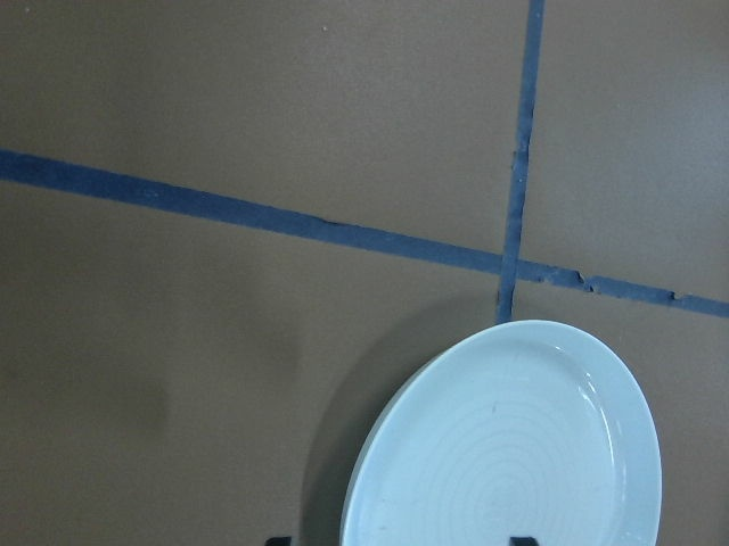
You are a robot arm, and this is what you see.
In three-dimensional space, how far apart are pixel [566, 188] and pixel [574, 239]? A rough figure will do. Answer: approx. 3 cm
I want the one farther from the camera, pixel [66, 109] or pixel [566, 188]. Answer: pixel [566, 188]
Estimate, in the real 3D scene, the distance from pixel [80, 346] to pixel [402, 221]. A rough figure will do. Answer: approx. 14 cm
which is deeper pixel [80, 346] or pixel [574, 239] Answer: pixel [574, 239]
